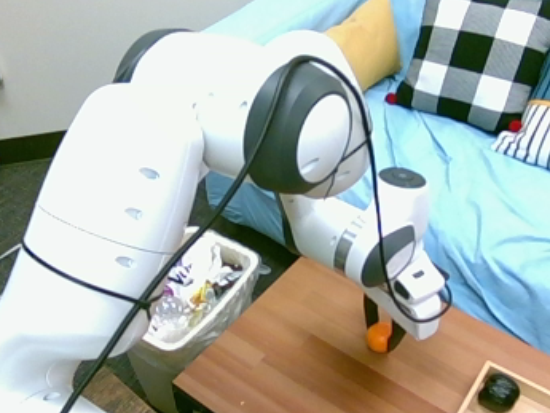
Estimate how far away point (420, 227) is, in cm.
91.0
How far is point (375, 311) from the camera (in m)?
1.097
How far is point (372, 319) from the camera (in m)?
1.106
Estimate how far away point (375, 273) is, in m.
0.848
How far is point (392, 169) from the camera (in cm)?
89.6
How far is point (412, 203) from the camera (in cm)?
87.2
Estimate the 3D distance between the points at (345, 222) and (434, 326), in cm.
24.1
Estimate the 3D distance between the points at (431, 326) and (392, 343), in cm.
11.3
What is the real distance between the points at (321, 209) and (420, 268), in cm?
18.8
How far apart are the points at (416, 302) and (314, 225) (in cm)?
20.3
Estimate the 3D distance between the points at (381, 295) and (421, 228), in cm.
15.6
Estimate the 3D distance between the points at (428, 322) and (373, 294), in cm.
11.8
